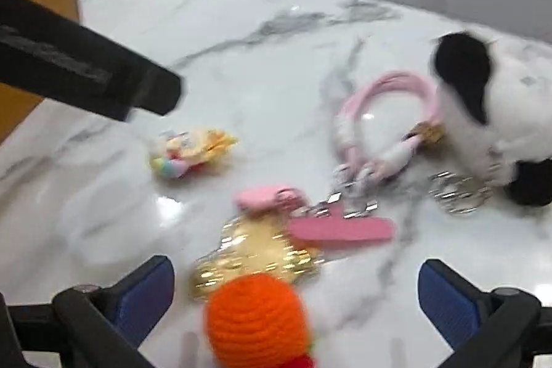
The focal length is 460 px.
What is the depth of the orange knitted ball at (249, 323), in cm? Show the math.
Physical span ≈ 3.6 cm
Edge pixels: (206, 333), (304, 311)
Span in the image = √((304 - 206)² + (333 - 311)²) = 100 px
Distance = focal length × physical span / span in the image = 460 × 3.6 / 100 = 16.6 cm
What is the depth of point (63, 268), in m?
0.212
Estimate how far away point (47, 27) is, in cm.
9.5
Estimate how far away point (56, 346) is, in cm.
7.9
